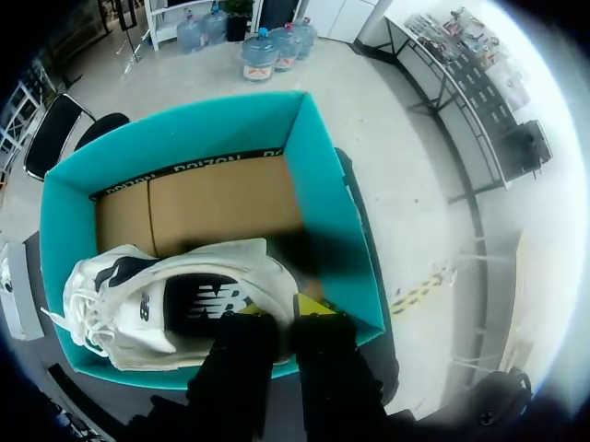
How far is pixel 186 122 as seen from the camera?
0.184 metres

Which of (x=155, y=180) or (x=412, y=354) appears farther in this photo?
(x=412, y=354)

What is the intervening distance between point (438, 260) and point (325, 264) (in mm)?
1721

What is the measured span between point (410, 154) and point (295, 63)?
4.606ft

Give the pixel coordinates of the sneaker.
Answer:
[158,308]

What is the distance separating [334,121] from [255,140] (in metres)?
1.333

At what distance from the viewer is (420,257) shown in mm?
1317

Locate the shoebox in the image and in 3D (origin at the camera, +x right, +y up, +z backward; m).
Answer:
[326, 213], at (0.045, 0.012, -0.230)

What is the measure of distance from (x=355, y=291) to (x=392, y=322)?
1.356 m

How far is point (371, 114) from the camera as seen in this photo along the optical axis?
146.4 centimetres

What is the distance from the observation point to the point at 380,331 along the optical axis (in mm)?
162

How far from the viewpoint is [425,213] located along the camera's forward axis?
140.3 centimetres

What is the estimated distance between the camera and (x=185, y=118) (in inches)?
6.90

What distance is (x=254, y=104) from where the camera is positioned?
0.192 m

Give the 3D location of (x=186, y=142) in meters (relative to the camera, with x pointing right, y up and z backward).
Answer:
(-0.137, 0.109, -0.220)

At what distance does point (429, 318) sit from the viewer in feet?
4.096

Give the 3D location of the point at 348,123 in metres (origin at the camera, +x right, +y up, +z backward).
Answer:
(0.475, 0.802, -1.372)

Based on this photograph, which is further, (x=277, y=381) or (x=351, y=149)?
(x=351, y=149)

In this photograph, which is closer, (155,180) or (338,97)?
(155,180)
